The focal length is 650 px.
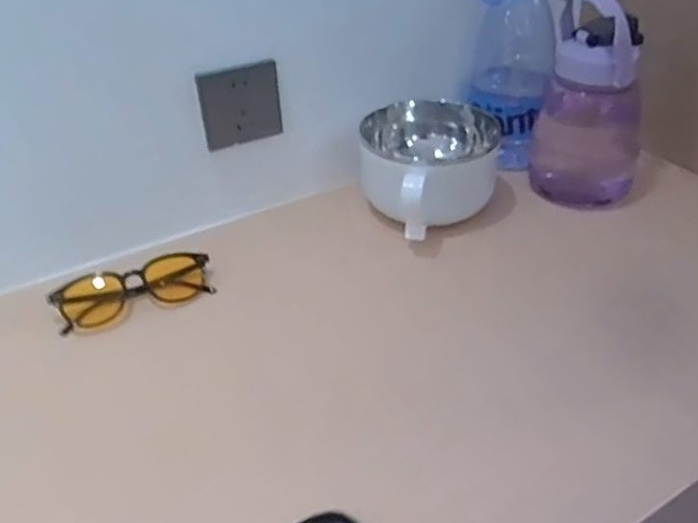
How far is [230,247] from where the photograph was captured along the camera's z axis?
2.198ft

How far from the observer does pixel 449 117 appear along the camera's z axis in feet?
2.356

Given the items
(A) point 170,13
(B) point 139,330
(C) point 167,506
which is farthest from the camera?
(A) point 170,13

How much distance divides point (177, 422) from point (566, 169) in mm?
510

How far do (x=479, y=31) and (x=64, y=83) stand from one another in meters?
0.563

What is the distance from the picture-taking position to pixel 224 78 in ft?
2.133

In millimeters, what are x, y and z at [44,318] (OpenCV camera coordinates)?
(-277, 50, 615)

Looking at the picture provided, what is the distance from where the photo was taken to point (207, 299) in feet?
2.102

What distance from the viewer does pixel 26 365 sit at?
22.35 inches

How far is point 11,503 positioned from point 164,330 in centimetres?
18.3

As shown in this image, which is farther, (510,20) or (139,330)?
(510,20)

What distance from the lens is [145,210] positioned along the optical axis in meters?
0.965

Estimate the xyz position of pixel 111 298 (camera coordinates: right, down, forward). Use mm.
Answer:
(-219, 33, 618)

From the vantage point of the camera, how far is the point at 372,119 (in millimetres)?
702

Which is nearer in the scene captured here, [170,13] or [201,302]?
[201,302]

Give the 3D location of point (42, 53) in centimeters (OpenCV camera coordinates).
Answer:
(-41.3, -28.2, 88.1)

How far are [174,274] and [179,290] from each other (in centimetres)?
1.7

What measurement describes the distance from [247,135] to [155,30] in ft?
1.266

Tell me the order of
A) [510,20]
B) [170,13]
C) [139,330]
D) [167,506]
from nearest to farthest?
1. [167,506]
2. [139,330]
3. [510,20]
4. [170,13]

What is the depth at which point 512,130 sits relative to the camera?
30.46 inches

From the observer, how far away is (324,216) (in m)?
0.716

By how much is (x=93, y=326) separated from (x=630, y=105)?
0.580 metres

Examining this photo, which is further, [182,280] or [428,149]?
[428,149]
